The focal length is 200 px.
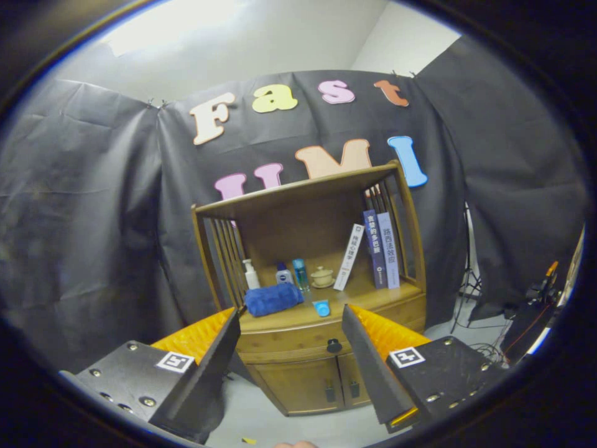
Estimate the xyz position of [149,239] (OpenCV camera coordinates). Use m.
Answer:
(-0.658, 0.070, 0.727)

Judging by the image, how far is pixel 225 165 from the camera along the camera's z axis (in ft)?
2.926

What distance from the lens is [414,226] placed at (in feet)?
1.532

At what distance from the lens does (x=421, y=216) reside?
902mm

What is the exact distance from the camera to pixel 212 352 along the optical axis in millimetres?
77

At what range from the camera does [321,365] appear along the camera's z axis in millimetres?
444

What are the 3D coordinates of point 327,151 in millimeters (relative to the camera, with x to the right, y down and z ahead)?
(140, -398, 914)

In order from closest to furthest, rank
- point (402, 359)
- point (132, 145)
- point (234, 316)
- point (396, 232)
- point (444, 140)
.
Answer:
point (402, 359), point (234, 316), point (396, 232), point (132, 145), point (444, 140)

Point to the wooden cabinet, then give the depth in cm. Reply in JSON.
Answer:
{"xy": [311, 379], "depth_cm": 44.2}

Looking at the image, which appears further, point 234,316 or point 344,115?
point 344,115

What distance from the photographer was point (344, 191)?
0.752 metres

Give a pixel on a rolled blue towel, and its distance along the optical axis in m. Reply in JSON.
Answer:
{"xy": [273, 298], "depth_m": 0.574}

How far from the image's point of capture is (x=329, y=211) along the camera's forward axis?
846 millimetres

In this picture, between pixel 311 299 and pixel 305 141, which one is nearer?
pixel 311 299

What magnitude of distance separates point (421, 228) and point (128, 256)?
1326 millimetres

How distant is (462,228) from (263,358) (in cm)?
121.2

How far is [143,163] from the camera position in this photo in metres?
0.749

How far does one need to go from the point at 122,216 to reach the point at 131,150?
39.7 centimetres

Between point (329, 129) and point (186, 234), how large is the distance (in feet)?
2.988
